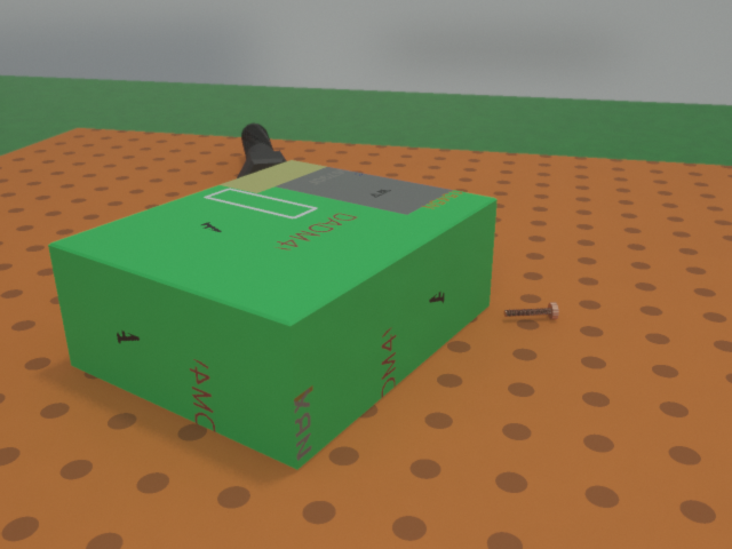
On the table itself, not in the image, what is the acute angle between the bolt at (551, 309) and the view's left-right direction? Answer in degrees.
About 5 degrees

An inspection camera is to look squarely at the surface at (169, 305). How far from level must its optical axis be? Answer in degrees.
About 0 degrees

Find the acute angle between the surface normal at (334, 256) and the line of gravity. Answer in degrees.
About 0 degrees

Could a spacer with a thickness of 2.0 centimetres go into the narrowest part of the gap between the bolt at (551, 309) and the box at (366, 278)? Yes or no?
No

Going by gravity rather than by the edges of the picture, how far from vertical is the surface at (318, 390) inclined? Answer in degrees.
About 0 degrees

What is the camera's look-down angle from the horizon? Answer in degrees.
About 24 degrees

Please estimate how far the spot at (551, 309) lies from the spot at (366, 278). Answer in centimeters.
About 11.0 centimetres

